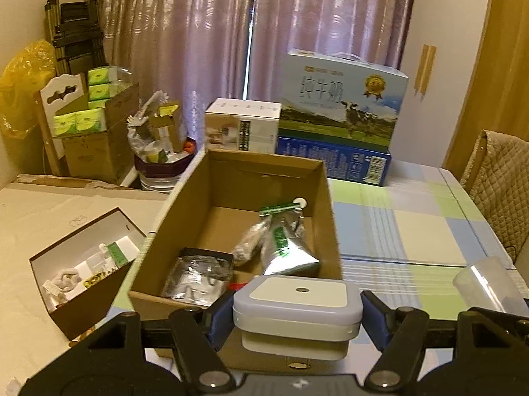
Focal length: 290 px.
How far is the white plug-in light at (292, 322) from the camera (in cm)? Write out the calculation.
Actual span ≈ 5.5 cm
Opposite edges: (233, 317), (359, 328)
Span in the image = √((359 - 233)² + (328 - 317)²) = 126 px
Depth = focal length · actual span / span in the image = 290 · 5.5 / 126 = 12.7 cm
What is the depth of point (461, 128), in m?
0.814
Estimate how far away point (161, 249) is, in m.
0.325
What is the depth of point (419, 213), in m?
0.668
